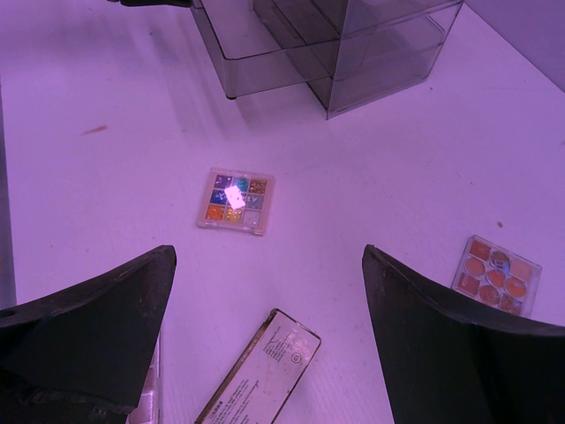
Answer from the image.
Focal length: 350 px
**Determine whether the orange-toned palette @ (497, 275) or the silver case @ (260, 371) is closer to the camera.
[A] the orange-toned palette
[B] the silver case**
[B]

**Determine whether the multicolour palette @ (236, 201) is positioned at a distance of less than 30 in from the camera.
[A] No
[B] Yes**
[B]

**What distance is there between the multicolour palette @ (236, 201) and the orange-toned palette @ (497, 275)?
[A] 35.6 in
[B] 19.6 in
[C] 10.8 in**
[C]

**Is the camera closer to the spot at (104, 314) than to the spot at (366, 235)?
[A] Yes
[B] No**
[A]

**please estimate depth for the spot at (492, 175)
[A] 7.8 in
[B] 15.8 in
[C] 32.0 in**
[B]

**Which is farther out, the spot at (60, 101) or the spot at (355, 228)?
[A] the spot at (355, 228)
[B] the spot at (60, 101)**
[B]

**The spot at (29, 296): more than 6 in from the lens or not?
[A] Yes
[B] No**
[A]

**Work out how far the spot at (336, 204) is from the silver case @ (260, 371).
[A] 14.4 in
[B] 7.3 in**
[B]

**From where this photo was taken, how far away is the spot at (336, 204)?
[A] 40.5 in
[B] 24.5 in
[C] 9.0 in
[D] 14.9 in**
[D]

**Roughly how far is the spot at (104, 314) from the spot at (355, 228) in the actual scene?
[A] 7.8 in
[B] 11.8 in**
[B]

